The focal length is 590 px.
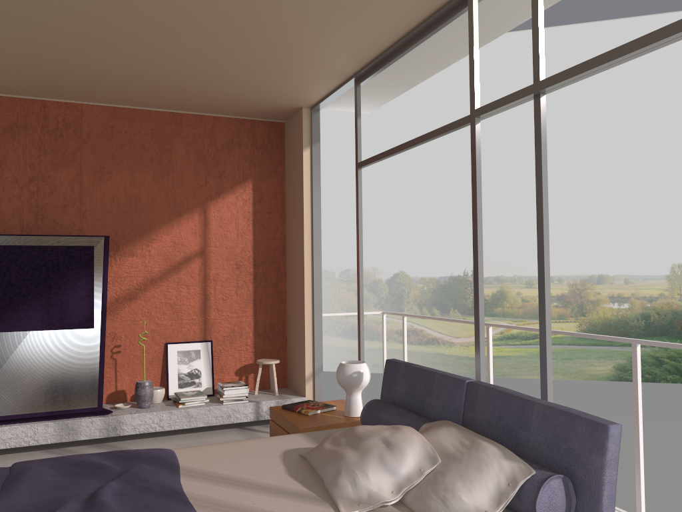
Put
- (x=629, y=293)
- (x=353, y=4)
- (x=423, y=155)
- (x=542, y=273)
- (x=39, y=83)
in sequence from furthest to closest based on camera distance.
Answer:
(x=423, y=155) > (x=629, y=293) > (x=39, y=83) > (x=353, y=4) > (x=542, y=273)

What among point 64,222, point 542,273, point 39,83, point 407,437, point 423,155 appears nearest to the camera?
point 407,437

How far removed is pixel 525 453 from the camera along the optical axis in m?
2.37

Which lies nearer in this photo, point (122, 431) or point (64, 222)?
point (122, 431)

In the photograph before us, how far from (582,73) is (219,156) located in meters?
4.19

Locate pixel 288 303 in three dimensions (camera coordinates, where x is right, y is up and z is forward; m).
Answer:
(-0.57, -0.51, 6.35)

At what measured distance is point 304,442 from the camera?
3.19 meters

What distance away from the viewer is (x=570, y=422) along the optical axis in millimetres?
2199

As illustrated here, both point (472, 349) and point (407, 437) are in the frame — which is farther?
point (472, 349)

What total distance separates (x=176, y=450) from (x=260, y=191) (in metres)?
3.65

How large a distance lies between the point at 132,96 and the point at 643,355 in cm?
1983

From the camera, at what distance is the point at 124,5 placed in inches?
145

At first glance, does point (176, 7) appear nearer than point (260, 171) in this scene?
Yes

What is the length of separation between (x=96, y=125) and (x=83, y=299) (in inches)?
67.3

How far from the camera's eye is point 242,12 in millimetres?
3783

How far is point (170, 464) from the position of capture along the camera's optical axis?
2798 millimetres

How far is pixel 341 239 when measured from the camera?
23.4 m

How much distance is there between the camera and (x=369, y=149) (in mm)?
23205

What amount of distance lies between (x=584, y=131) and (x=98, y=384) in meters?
19.9

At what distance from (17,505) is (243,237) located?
162 inches

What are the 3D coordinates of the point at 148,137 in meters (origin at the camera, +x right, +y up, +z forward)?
(-1.91, 1.18, 5.88)

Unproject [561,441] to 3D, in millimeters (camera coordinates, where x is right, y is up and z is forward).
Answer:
(829, -694, 2218)

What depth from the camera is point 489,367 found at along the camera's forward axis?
4.55m
